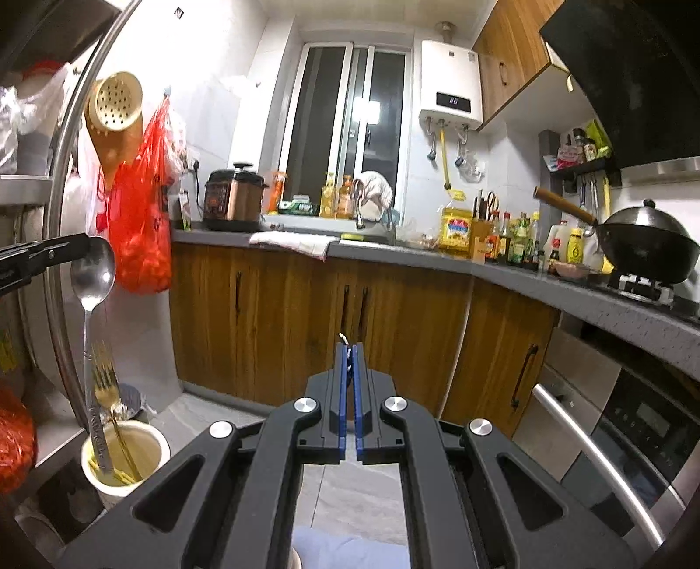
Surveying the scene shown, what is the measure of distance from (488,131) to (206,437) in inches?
65.76

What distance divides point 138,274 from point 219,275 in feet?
1.083

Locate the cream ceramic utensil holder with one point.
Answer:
(125, 458)

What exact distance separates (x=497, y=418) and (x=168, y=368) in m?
1.278

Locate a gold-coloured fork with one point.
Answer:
(105, 394)

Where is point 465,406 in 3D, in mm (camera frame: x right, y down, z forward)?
(389, 391, 762)

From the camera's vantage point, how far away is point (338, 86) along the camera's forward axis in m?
1.421

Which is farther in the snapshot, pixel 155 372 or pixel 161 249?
pixel 155 372

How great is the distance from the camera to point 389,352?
94.6 cm

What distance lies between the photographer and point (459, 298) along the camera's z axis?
88.9 centimetres

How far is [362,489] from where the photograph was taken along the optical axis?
0.752 m

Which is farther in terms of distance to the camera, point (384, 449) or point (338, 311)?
point (338, 311)

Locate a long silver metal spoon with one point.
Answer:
[94,282]

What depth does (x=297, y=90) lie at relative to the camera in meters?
1.430

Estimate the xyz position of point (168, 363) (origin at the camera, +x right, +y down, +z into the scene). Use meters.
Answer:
(-0.814, 0.347, 0.997)

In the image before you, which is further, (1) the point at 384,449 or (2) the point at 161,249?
(2) the point at 161,249

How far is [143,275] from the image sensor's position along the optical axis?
0.685 m

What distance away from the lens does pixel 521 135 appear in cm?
100.7

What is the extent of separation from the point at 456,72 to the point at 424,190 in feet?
2.507

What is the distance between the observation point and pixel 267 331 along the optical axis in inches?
38.25
